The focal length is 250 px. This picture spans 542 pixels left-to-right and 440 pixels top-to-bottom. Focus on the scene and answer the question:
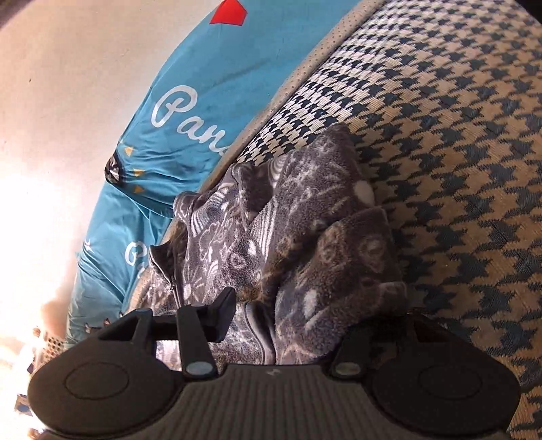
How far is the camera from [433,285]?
0.371 feet

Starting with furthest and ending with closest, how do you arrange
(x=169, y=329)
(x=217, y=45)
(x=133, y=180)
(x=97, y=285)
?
(x=97, y=285), (x=133, y=180), (x=217, y=45), (x=169, y=329)

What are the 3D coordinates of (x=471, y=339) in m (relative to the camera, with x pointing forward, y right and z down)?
(0.085, 0.095, 0.050)

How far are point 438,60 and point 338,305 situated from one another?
215 millimetres

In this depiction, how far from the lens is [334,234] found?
12.4cm

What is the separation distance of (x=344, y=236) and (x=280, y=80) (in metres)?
0.30

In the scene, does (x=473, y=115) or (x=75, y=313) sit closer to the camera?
(x=473, y=115)

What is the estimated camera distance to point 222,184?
28.4 centimetres

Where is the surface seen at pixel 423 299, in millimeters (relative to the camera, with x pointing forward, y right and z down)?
(115, 81, 34)

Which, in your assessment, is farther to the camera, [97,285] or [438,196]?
[97,285]

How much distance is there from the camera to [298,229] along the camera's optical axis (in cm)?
14.7

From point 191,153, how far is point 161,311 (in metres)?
0.24

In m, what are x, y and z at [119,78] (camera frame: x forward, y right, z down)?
(0.340, -0.284, -0.293)

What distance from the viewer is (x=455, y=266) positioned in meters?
0.11

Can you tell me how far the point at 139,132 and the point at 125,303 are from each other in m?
0.40

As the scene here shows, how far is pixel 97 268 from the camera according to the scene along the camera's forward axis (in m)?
0.49

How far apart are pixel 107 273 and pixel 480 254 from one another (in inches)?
24.96

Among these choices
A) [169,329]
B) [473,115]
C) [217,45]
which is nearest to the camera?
[169,329]

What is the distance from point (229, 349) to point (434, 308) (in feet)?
0.50

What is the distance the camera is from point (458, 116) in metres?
0.12

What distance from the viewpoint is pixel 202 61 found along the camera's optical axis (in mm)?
303

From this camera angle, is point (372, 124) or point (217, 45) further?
point (217, 45)

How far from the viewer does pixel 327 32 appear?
280 mm
